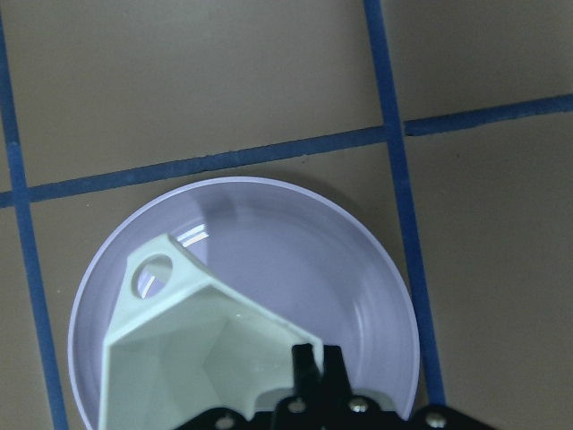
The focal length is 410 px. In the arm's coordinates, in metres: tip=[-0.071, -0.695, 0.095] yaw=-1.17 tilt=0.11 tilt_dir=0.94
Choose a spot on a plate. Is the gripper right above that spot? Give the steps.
Plate: pixel (275, 241)
Spot straight below the gripper: (317, 309)
Offset right in the image ≈ -0.025 m
Offset up in the image ≈ 0.041 m
Image right, in the arm's axes = (cos(yaw), sin(yaw)) = (cos(-1.17), sin(-1.17)) = (0.390, -0.921)
Image up, in the arm's axes = (-sin(yaw), cos(yaw)) = (0.921, 0.390)
Move = offset right × image right + offset up × image up = -0.025 × (0.390, -0.921) + 0.041 × (0.921, 0.390) = (0.028, 0.039) m
New position = tip + move = (-0.071, -0.695) + (0.028, 0.039) = (-0.043, -0.656) m
Distance to move = √(0.028² + 0.039²) = 0.048 m
Lined up (within 0.02 m)? 0.048 ≥ 0.02, so no
